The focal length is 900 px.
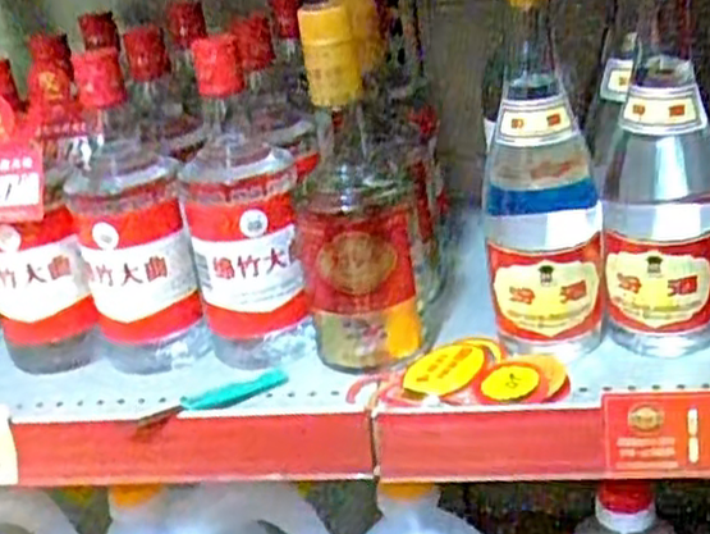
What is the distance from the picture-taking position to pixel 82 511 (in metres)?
0.721

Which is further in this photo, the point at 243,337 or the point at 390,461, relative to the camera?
the point at 243,337

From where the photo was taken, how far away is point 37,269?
0.632m

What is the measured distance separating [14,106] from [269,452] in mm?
293

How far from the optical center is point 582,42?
2.041 ft

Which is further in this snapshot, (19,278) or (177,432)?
(19,278)

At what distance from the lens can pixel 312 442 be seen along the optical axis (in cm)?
55.1

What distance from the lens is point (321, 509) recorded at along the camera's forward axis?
2.211ft

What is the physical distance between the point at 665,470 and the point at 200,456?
0.277 m

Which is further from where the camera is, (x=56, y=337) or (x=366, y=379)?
(x=56, y=337)

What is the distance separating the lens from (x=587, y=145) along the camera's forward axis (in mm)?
566

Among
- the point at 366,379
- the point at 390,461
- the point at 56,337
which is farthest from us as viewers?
the point at 56,337

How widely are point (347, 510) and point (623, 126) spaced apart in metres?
0.337

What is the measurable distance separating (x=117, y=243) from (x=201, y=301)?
68 millimetres

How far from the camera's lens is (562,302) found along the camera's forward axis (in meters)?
0.564

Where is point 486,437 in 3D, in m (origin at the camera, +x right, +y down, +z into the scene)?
(0.077, 0.100, 0.528)

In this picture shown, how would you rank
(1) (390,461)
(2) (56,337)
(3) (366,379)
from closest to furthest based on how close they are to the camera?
(1) (390,461) < (3) (366,379) < (2) (56,337)

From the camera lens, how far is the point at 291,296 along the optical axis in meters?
0.613

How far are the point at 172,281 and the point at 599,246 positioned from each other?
0.284 m

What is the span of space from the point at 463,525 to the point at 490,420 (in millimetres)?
146

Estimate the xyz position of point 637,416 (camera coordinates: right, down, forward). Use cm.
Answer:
(16.1, 8.5, 50.8)

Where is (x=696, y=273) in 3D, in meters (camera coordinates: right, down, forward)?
(0.211, 0.004, 0.546)

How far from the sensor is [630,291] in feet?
1.852
